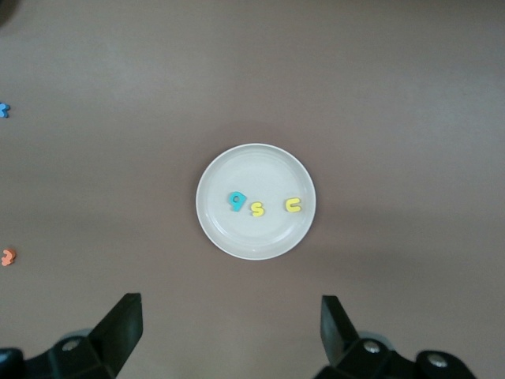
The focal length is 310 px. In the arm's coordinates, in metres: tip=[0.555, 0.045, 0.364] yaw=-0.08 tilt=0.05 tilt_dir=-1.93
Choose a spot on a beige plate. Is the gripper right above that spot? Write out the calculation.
Beige plate: at (256, 162)
Going straight down, the gripper lands at: (249, 190)
Offset right in the picture ≈ 0.013 m
Offset up in the picture ≈ 0.048 m
Picture right, in the arm's axes = (cos(yaw), sin(yaw)) = (cos(-0.08), sin(-0.08)) = (0.997, -0.080)
Picture up, in the arm's axes = (-sin(yaw), cos(yaw)) = (0.080, 0.997)
Move = offset right × picture right + offset up × picture up = 0.013 × (0.997, -0.080) + 0.048 × (0.080, 0.997) = (0.017, 0.047) m
Goal = tip + move = (0.555, 0.045) + (0.017, 0.047) = (0.572, 0.092) m
Length of the move = √(0.017² + 0.047²) = 0.050 m
Lined up (within 0.02 m)? 0.050 ≥ 0.02, so no
